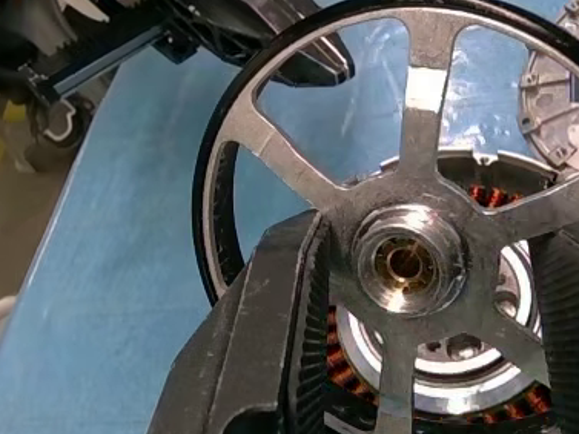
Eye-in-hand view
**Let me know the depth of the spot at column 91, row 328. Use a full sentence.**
The spot at column 91, row 328 is at a depth of 230mm.

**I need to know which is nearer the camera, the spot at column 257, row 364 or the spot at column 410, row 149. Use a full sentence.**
In the comparison between the spot at column 257, row 364 and the spot at column 410, row 149, the closer to the camera is the spot at column 257, row 364.

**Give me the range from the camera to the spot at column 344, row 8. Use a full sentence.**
The camera sees the spot at column 344, row 8 at a depth of 98mm.

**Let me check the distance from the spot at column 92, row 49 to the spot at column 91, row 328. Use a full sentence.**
The actual distance between the spot at column 92, row 49 and the spot at column 91, row 328 is close to 99mm.

